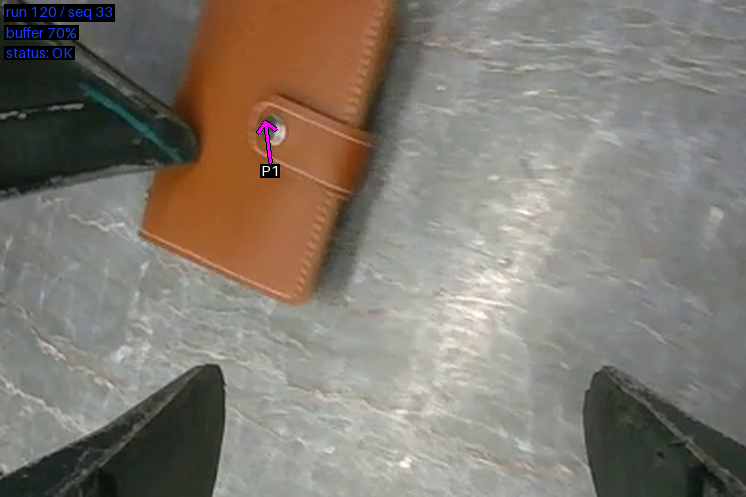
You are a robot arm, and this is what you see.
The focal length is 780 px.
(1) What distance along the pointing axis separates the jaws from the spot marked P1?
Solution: 121 mm.
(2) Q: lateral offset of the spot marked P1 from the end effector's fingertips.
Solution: Left: 44 mm.
